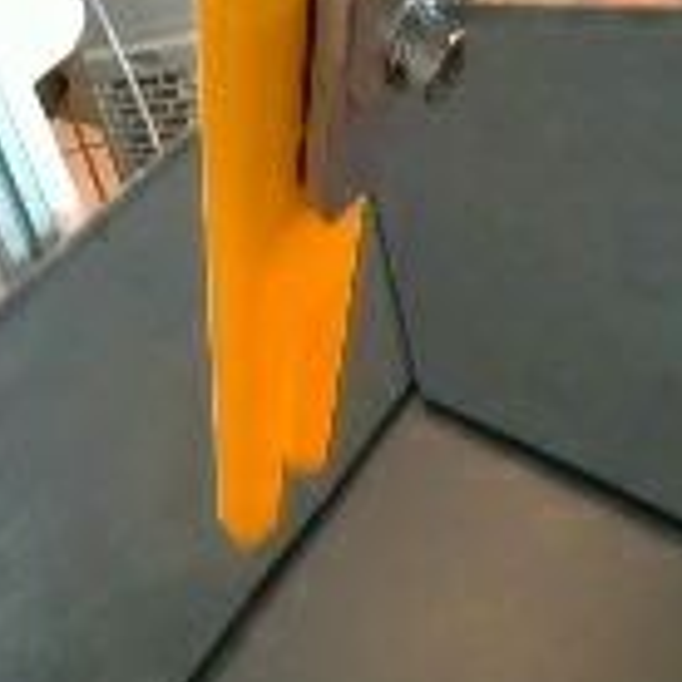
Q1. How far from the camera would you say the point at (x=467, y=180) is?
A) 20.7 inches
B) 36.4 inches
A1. A

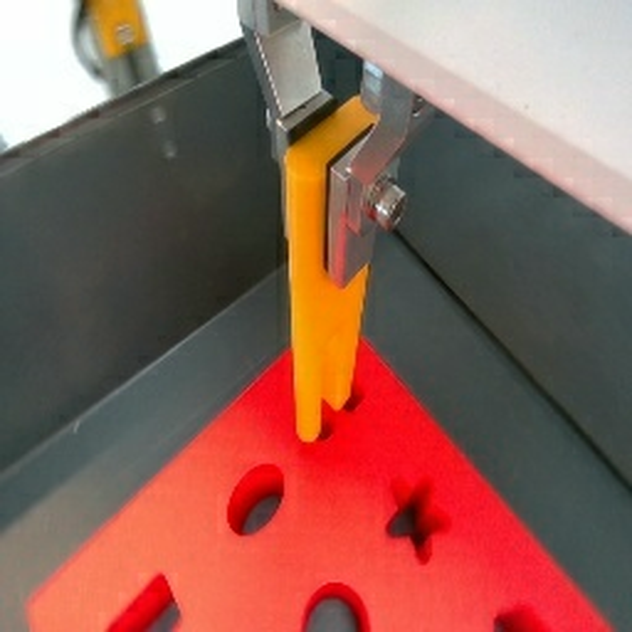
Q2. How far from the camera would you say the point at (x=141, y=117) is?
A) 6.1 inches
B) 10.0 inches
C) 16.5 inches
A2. B

